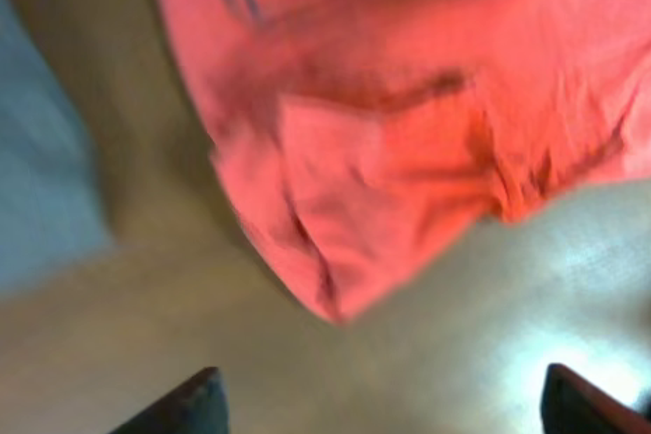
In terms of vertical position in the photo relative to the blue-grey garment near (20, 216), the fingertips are further down.
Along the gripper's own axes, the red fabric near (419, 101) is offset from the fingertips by 23 mm right, 9 mm up and 271 mm forward.
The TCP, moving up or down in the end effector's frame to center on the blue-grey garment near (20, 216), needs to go 21 mm down.
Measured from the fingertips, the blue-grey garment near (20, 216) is 227 mm away.
